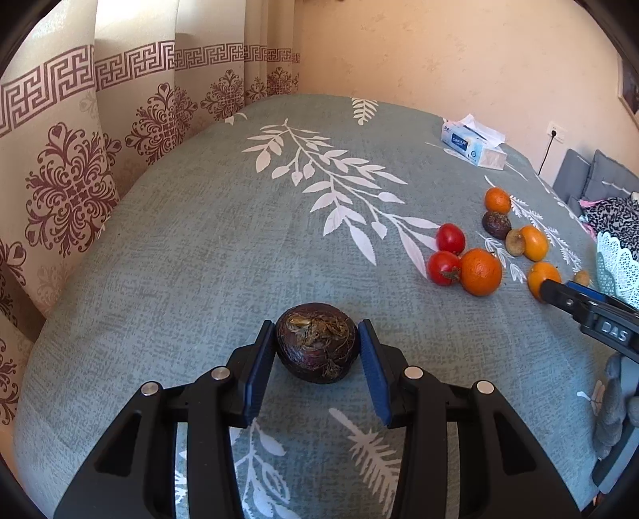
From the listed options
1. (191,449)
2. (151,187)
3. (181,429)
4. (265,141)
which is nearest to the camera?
(191,449)

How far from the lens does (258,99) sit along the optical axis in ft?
1.822

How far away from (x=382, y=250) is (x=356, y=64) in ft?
3.727

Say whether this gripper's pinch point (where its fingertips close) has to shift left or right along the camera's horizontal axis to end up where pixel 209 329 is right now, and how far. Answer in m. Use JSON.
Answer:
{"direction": "left", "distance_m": 0.063}

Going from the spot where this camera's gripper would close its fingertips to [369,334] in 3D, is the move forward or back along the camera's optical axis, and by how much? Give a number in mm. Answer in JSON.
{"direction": "back", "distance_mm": 29}

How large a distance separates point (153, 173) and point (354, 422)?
0.965 ft

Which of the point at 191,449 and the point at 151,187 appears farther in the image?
the point at 151,187

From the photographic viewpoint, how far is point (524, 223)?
0.258 metres

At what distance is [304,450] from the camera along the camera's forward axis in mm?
92

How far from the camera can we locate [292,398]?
111mm

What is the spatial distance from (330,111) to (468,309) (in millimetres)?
478

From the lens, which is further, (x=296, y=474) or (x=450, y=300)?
(x=450, y=300)

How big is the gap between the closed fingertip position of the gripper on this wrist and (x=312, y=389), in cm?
3.4

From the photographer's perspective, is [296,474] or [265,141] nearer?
[296,474]

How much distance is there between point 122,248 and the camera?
155 millimetres

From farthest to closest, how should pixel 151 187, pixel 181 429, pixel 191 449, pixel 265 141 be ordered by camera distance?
pixel 265 141, pixel 151 187, pixel 181 429, pixel 191 449

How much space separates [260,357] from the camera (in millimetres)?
86

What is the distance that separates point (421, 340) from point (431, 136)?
0.464m

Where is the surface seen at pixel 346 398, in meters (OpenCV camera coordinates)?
(0.015, 0.069, 0.113)

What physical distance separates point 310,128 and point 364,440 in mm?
429

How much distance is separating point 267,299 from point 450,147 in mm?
481

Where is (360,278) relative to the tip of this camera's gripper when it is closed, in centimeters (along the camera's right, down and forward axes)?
(3.0, -2.4, 3.9)

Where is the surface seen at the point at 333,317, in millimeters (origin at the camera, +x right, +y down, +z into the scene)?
(8, 25, 111)

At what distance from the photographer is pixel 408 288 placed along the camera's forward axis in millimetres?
167

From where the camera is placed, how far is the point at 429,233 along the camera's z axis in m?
0.217

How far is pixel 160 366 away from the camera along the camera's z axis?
0.359 ft

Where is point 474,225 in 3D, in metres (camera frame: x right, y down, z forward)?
(0.177, -0.043, 0.234)
